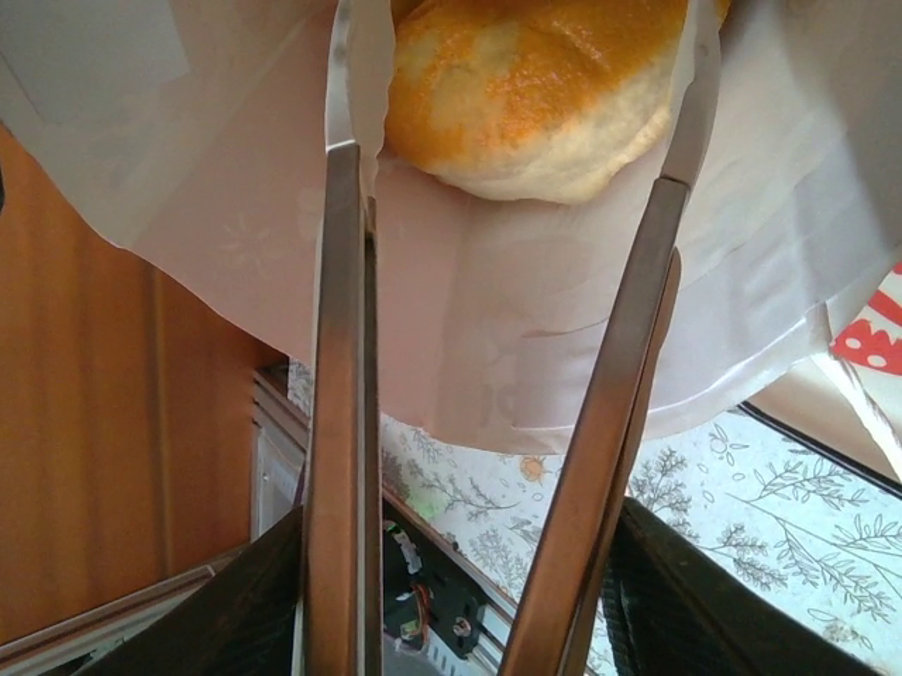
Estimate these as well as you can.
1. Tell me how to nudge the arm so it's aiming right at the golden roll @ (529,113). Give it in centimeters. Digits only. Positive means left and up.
[-2.2, +5.8]
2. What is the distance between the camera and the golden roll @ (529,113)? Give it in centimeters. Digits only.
17.6
